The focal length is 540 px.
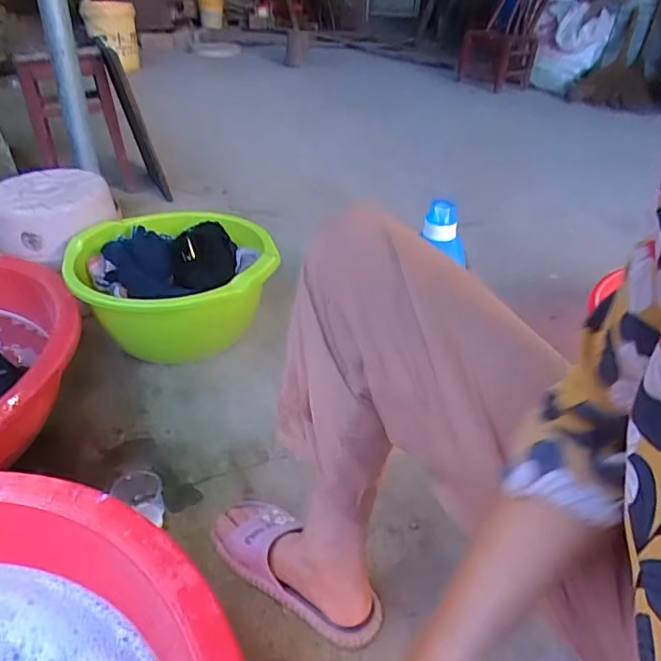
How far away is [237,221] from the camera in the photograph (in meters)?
1.108

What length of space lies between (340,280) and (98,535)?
36.7cm

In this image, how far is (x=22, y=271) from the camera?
1.010m

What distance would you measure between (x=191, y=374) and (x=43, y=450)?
0.284 m

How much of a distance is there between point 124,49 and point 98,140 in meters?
1.255

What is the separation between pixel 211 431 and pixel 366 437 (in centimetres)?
45.7

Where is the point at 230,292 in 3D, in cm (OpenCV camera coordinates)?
(-17.5, -6.6, 93.6)

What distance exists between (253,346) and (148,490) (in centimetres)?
41.3

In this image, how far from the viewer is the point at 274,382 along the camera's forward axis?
1042 millimetres

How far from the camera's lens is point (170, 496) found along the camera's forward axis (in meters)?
0.806

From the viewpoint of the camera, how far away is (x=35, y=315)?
3.327ft

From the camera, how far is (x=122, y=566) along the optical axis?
545mm

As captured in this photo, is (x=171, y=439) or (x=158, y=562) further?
(x=171, y=439)

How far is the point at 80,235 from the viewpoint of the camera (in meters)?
1.047

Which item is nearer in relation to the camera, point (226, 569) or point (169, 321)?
point (226, 569)

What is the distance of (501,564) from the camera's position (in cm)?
32.7

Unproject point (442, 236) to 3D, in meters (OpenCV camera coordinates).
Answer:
(0.213, -0.179, 1.022)

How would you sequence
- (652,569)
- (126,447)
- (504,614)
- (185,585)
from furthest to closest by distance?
1. (126,447)
2. (185,585)
3. (504,614)
4. (652,569)

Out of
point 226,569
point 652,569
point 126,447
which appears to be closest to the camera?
point 652,569

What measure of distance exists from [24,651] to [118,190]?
4.509 feet

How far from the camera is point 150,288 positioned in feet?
3.276

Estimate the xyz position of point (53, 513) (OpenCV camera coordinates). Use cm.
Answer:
(-29.8, 19.8, 57.8)

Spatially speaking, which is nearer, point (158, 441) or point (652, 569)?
point (652, 569)
